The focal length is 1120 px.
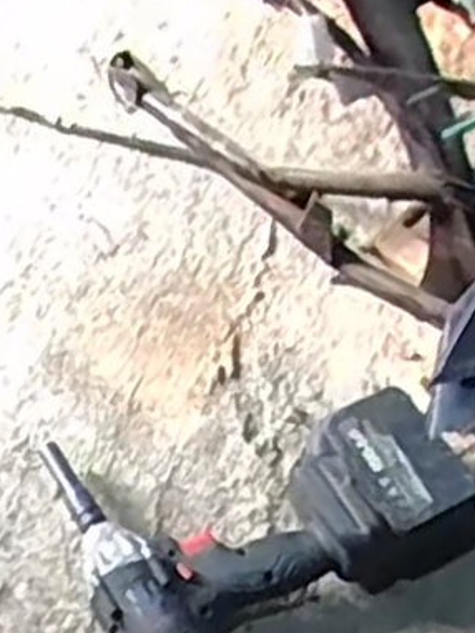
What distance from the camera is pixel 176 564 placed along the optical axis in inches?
29.61

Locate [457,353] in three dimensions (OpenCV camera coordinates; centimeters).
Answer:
(14.7, 2.5, 76.4)

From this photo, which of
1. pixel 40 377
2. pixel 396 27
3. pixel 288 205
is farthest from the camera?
pixel 40 377

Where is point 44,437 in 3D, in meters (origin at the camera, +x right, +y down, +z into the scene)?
(-0.150, 0.094, 0.854)

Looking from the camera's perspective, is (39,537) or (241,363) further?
(241,363)

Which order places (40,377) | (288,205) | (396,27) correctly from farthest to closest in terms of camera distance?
(40,377) → (288,205) → (396,27)

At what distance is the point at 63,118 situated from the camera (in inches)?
41.04

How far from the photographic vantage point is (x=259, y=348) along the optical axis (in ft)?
3.01

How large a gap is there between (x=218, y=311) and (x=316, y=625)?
0.935 feet

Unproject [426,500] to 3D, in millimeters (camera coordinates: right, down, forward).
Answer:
(126, 123, 748)

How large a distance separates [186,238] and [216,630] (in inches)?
14.40

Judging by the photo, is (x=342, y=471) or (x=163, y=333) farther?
(x=163, y=333)

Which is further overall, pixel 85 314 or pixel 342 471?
pixel 85 314

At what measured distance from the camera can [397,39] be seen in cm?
72.7

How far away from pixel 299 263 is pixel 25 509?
1.021 feet

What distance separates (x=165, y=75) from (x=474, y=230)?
42.2 centimetres

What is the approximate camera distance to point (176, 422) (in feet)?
2.85

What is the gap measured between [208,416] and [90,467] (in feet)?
0.33

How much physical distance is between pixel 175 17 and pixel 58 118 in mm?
171

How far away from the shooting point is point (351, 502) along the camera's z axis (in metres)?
0.76

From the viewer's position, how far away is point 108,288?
94.2 cm

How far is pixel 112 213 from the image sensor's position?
3.245 ft

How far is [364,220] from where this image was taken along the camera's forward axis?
0.98 meters
